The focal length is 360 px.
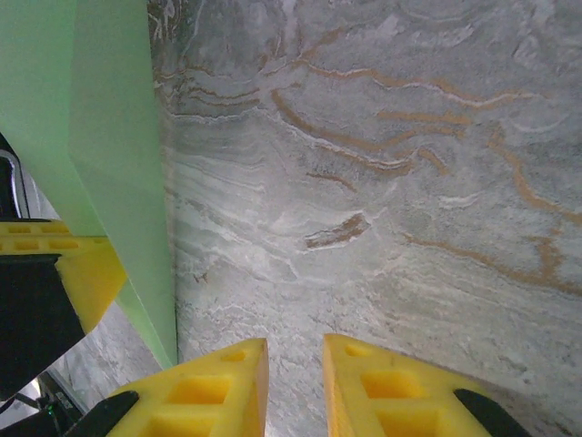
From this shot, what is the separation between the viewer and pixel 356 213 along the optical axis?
0.101 m

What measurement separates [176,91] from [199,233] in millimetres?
62

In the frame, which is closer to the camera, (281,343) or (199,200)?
(281,343)

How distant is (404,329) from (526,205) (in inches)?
1.74

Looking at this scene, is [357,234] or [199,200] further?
[199,200]

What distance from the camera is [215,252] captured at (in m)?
0.151

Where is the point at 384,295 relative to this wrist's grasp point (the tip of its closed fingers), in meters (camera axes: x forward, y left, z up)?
(0.005, -0.024, 0.014)

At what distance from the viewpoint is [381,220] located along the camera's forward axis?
0.313 feet

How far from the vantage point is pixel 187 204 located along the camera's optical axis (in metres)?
0.161

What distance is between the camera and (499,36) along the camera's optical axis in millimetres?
71

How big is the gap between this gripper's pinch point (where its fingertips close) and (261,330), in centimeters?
4.8

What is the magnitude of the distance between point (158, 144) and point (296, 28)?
85mm

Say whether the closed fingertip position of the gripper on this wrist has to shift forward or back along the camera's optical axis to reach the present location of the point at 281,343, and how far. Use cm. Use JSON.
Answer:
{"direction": "forward", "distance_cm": 3.8}

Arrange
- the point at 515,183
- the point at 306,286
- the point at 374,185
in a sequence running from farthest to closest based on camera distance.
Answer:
the point at 306,286 → the point at 374,185 → the point at 515,183

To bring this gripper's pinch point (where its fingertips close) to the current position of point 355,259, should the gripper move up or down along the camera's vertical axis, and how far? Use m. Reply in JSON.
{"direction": "up", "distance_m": 0.024}

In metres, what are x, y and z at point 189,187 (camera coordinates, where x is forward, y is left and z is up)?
(0.157, 0.045, 0.014)

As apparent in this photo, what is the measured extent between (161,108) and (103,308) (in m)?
0.091

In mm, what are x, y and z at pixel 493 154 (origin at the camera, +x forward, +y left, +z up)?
(75, -43, 14)

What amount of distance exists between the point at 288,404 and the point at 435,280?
0.265 ft

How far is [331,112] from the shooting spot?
10.1 cm

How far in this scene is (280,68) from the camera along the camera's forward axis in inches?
4.38

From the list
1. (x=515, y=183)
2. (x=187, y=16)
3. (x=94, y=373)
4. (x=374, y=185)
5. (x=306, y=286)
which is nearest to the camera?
(x=515, y=183)

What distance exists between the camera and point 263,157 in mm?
123

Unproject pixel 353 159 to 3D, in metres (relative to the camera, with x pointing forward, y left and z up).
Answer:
(0.099, -0.017, 0.016)

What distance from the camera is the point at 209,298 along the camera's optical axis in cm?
16.0

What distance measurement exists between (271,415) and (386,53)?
0.136m

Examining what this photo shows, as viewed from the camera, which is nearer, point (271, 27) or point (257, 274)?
point (271, 27)
